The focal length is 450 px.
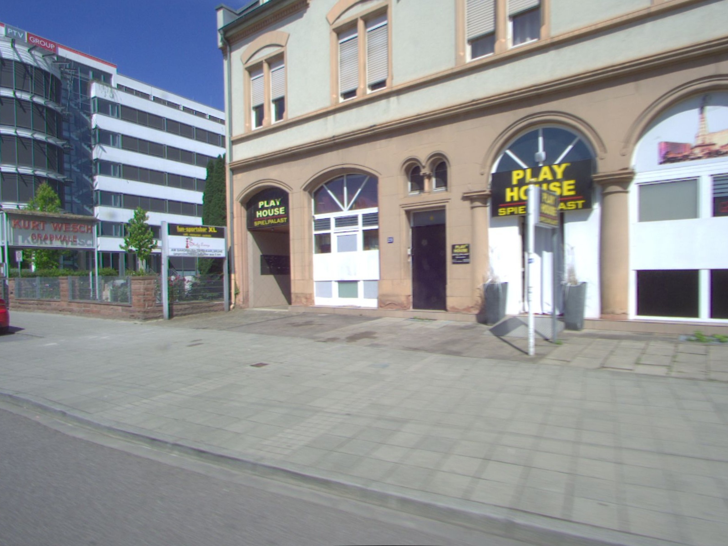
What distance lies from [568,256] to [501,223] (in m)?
2.95

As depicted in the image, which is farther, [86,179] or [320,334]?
[86,179]

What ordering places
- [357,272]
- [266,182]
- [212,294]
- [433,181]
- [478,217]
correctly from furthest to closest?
[212,294] > [266,182] > [357,272] > [433,181] > [478,217]

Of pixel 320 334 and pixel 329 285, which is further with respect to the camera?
pixel 329 285

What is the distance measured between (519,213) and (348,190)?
659 cm

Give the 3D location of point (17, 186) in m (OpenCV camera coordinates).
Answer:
(-30.27, -7.30, 40.97)

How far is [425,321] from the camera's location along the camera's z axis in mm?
10795

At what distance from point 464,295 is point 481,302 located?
577 mm

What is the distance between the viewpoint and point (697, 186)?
7806 mm

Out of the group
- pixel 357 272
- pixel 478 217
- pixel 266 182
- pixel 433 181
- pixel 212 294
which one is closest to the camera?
pixel 478 217

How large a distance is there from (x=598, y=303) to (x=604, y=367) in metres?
3.15

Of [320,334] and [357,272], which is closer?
[320,334]

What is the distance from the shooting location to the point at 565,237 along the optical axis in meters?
9.14

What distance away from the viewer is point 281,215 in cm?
1438

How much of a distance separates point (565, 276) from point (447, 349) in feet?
11.2

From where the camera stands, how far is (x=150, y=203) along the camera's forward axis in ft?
175

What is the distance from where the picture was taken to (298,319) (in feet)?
39.1

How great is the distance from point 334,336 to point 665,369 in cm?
582

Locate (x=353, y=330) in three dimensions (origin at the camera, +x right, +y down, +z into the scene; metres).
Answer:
(-0.22, 1.22, 9.93)

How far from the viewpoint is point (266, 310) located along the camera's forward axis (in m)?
14.7

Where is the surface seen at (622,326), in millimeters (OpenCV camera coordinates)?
(4925, 977, 8241)

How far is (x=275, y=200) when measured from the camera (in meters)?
15.1

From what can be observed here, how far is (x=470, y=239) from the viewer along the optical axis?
10531 millimetres
